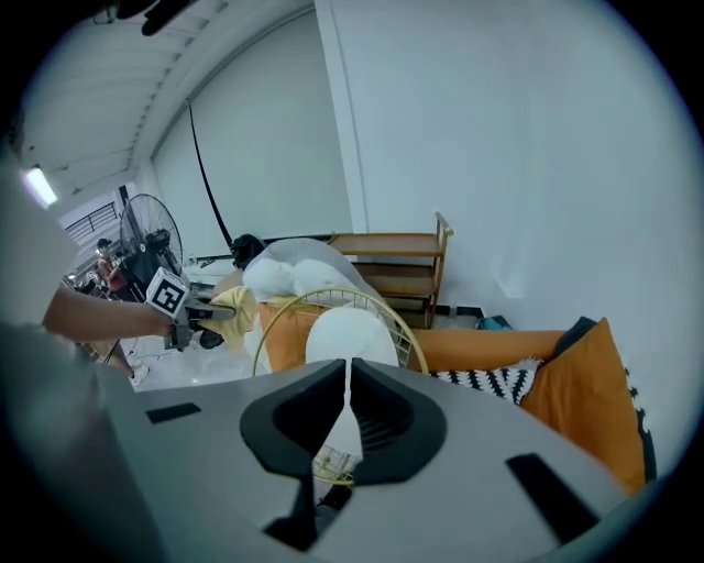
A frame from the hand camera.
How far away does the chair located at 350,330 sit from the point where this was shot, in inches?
17.3
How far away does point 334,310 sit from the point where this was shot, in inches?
19.5
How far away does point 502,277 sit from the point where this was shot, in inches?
35.0
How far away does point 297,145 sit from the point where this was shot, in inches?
41.0
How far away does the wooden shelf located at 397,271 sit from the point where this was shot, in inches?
43.2
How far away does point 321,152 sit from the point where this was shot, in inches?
40.6
